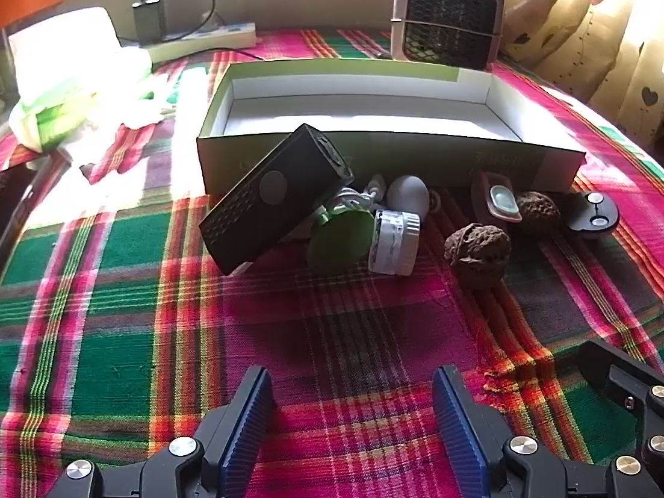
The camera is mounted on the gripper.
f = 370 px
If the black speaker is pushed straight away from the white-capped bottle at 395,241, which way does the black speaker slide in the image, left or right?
left
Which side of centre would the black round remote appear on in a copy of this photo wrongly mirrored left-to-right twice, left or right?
right
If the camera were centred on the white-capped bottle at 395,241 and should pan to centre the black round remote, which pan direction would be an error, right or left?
left
